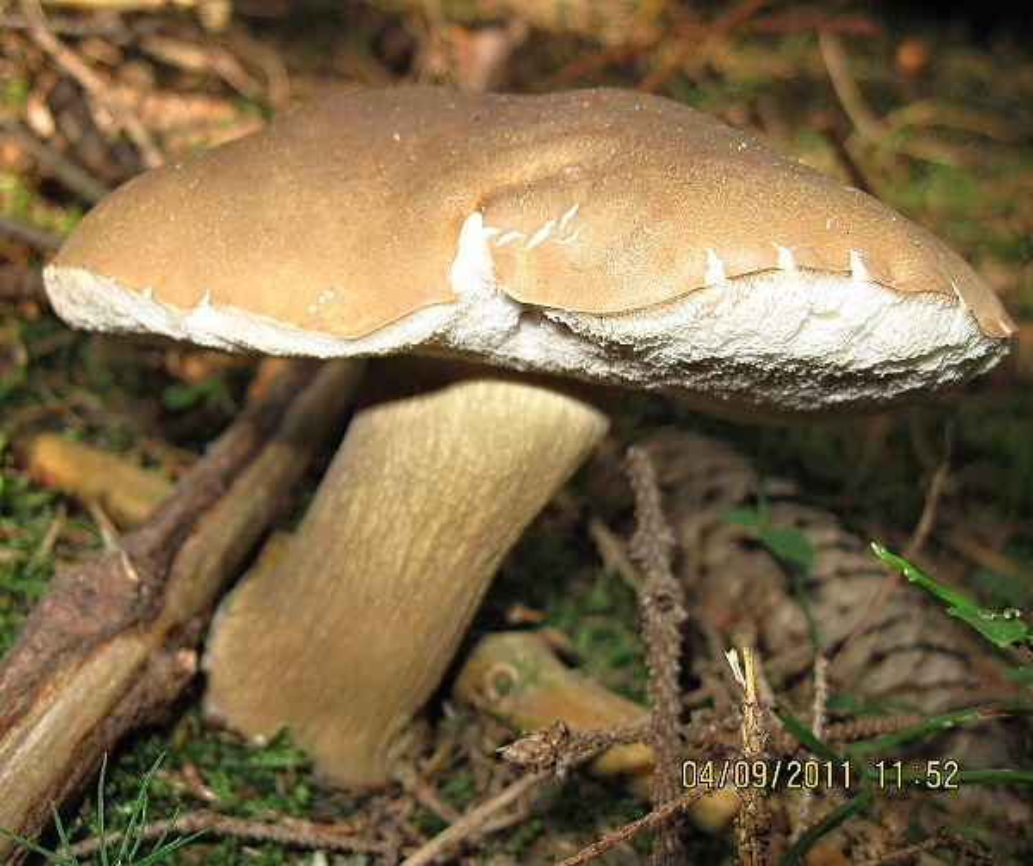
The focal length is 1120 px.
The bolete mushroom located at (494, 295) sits 173 mm from the camera.
